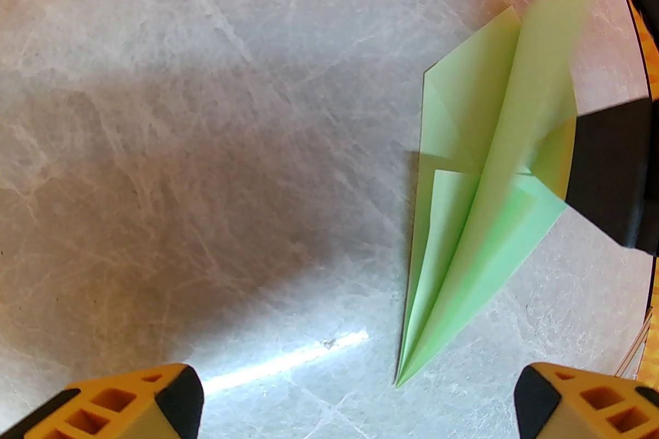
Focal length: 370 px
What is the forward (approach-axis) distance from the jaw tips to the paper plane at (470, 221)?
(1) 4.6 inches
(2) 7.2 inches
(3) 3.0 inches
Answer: (3) 3.0 inches
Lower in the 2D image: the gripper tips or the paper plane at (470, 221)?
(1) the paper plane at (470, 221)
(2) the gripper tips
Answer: (2) the gripper tips
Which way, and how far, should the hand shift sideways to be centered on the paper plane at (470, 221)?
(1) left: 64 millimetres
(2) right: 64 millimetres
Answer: (2) right: 64 millimetres
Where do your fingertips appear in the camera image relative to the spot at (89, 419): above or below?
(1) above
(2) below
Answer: (1) above
